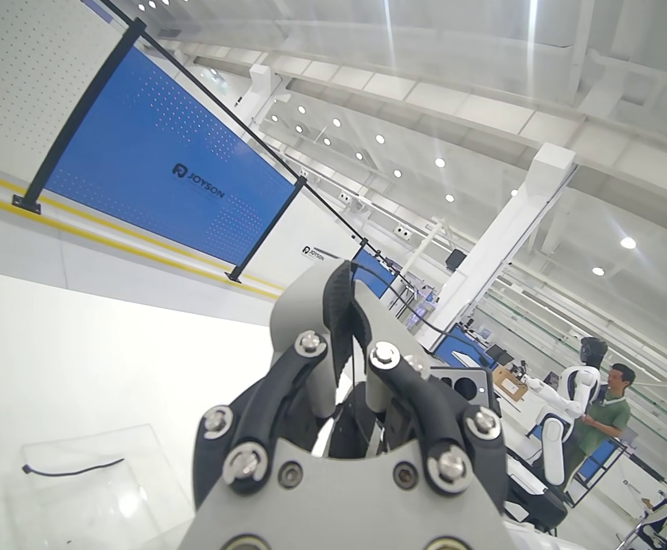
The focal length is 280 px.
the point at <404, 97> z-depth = 536 cm
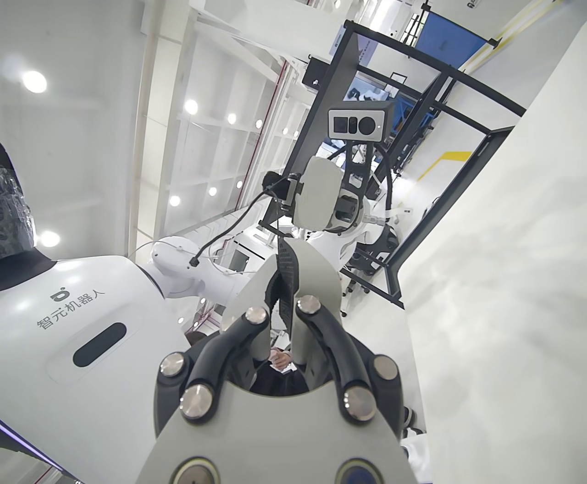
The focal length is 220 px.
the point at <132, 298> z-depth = 33 cm
